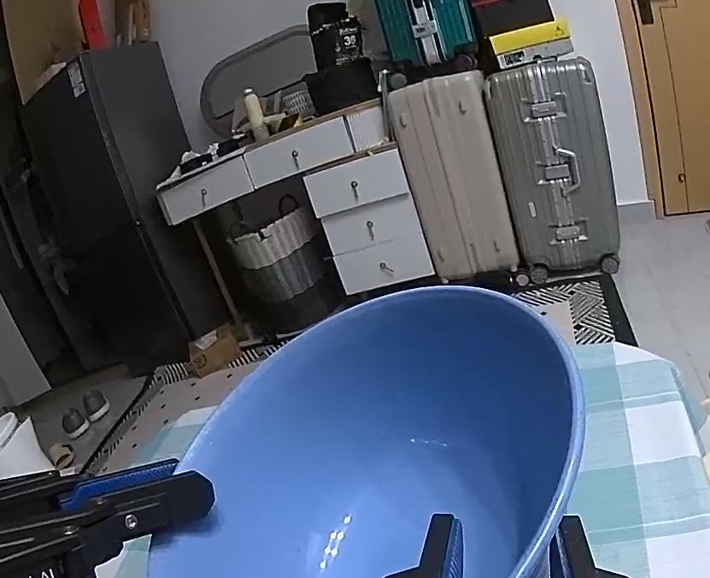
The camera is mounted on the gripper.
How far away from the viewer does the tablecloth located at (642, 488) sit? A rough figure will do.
approximately 0.4 metres
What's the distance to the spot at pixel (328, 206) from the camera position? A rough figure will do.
approximately 2.1 metres
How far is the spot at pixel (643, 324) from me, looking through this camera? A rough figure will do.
approximately 1.4 metres
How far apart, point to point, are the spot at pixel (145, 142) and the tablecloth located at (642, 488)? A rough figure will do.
approximately 2.6 metres
